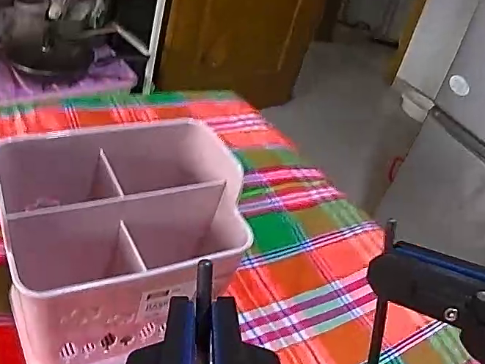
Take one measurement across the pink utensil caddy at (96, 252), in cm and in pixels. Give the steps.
Physical size ≈ 15.2 cm
Edge pixels: (8, 265), (249, 231)
Size in pixels = √((249 − 8)² + (265 − 231)²) = 243 px
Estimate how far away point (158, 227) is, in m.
0.294
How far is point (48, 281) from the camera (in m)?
0.271
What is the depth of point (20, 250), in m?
0.244
